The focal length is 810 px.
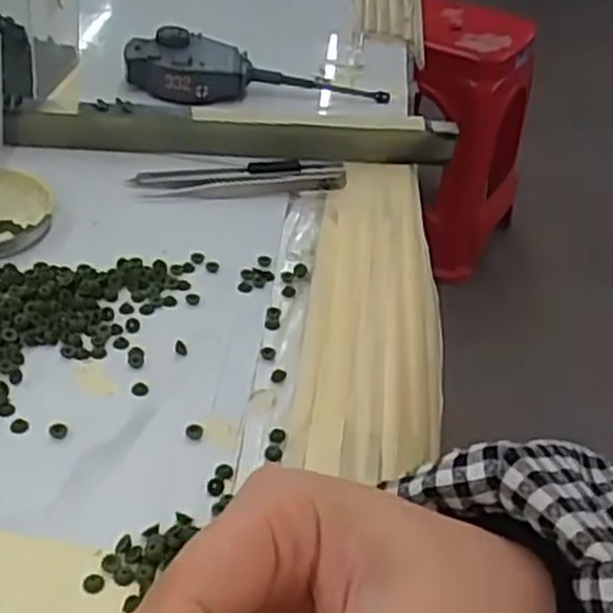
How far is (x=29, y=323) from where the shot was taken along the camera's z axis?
1.199 ft

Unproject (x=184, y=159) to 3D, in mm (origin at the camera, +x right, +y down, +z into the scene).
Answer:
(-76, -92, 503)

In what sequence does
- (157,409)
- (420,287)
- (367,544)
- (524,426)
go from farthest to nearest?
(524,426)
(420,287)
(157,409)
(367,544)

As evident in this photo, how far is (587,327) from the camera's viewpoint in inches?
65.05

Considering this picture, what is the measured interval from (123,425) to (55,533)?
5.8 centimetres

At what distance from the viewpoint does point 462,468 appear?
0.236 meters

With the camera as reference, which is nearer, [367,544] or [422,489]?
[367,544]

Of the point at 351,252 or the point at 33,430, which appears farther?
the point at 351,252

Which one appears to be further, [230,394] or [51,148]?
[51,148]

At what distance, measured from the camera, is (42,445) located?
1.046 feet

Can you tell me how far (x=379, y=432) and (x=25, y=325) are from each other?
0.167 m

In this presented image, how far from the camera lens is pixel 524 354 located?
1.650 metres

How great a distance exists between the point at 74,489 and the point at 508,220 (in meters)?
1.795

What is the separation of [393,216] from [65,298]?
7.72 inches

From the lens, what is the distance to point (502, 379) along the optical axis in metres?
1.673

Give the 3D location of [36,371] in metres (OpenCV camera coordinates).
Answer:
(-0.119, 0.029, 0.348)

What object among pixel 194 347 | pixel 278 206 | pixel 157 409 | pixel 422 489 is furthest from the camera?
pixel 278 206

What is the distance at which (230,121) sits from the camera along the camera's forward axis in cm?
50.2

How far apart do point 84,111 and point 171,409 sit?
234 millimetres

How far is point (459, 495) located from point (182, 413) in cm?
14.3

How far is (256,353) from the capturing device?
14.86 inches

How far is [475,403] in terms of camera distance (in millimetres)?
1682

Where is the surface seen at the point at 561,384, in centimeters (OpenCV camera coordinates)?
(52.3, 16.2, 169.2)
